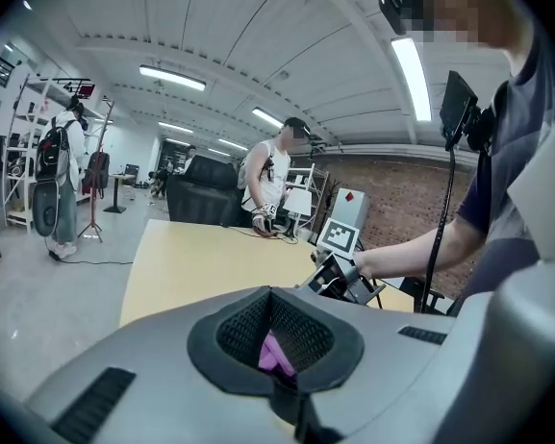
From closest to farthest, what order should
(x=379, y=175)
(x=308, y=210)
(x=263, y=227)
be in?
1. (x=263, y=227)
2. (x=308, y=210)
3. (x=379, y=175)

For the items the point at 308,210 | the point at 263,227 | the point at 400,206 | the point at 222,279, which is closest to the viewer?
the point at 222,279

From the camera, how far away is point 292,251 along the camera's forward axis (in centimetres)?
82.0

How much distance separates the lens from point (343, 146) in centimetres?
306.0

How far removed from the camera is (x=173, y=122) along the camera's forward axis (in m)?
3.769

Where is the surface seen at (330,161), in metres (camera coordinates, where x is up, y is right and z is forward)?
(1.627, 1.453, 3.679)

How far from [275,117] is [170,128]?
13.837 feet

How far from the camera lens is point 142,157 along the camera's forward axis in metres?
3.925

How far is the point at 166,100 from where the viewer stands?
95.65 inches

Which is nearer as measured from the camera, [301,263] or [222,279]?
[222,279]

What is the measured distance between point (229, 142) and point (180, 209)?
5125 millimetres

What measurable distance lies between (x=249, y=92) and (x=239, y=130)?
2.278m

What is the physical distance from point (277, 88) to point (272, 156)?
86.48 inches

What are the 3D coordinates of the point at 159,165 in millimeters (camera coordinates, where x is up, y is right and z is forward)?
(2169, -4546, 4382)

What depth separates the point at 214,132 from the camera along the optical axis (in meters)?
4.617

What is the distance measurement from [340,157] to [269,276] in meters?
3.877

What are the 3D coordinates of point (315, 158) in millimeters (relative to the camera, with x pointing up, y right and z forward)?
(1891, 1156, 4039)

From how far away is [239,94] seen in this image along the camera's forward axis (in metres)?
2.369

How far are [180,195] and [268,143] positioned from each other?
2.289 ft

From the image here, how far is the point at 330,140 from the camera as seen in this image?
10.868ft

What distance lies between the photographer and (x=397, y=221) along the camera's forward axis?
2.402 meters

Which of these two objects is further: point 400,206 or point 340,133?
point 340,133

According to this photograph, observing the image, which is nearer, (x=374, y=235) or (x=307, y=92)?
(x=307, y=92)
